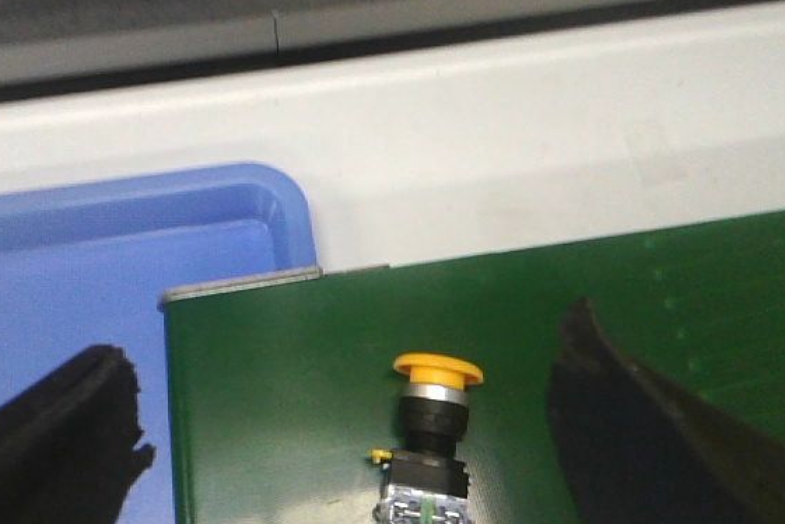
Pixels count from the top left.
Query: The blue tray at pixel (11, 282) gets reached by a sideways scan starting at the image centre if the scan goes which way, left or right?
A. left B. right
Result: A.
Query: Is the strip of image to the left of the blue tray at pixel (11, 282) wider than the strip to its right?
A. no B. yes
Result: A.
